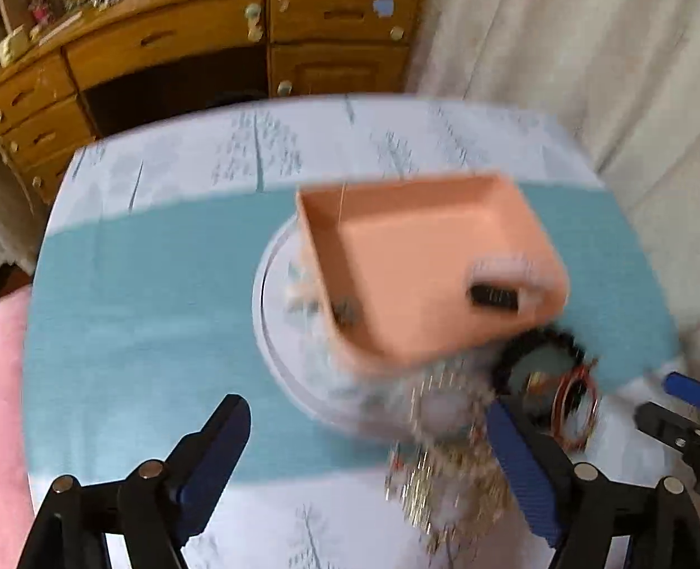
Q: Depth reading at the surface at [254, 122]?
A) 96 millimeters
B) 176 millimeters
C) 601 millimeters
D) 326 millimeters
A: D) 326 millimeters
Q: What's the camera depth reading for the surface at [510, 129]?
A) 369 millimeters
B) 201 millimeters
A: A) 369 millimeters
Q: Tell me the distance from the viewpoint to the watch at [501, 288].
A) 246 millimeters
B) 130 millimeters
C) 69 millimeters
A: A) 246 millimeters
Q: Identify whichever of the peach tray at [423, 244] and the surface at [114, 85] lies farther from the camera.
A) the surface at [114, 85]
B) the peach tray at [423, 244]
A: A) the surface at [114, 85]
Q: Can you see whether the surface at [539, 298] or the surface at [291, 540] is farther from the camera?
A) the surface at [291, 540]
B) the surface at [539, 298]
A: B) the surface at [539, 298]
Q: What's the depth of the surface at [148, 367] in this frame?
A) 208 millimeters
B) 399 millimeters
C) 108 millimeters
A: A) 208 millimeters
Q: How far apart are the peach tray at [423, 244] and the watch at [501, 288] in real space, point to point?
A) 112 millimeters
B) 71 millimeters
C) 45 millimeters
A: B) 71 millimeters
